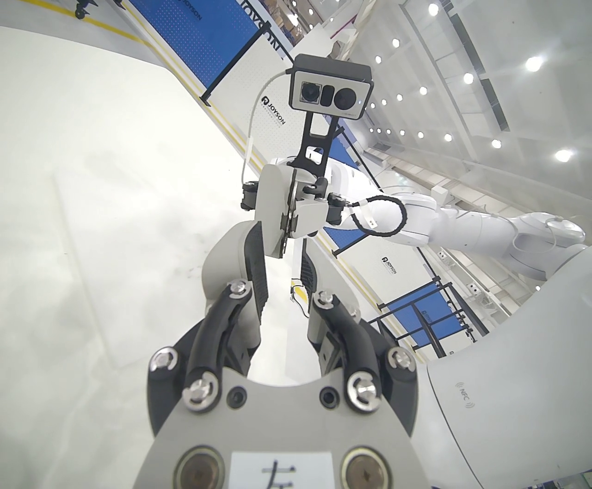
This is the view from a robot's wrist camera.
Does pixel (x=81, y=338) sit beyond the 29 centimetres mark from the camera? No
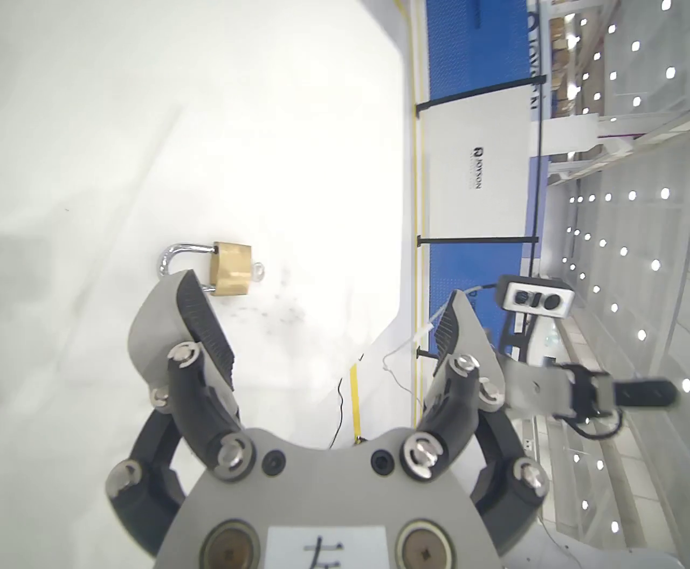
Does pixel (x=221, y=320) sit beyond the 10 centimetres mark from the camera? Yes
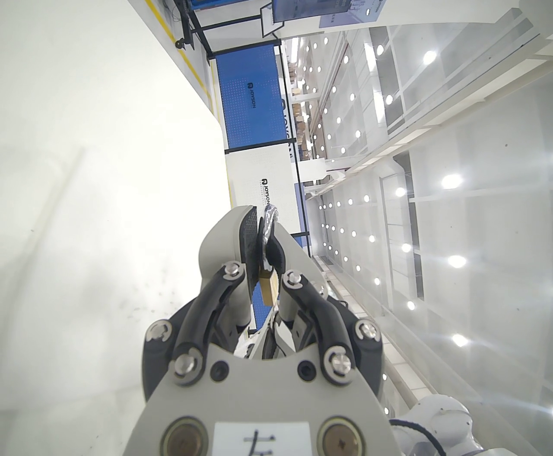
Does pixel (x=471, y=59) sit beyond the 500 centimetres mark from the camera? No
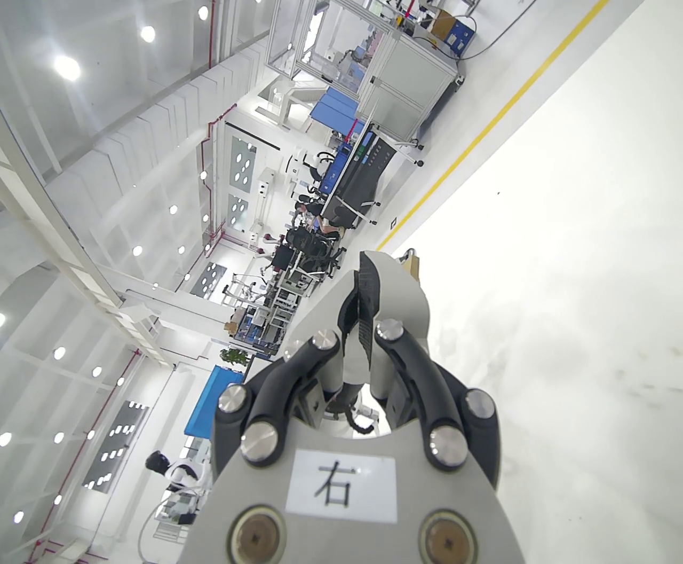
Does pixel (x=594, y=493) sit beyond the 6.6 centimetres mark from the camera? Yes
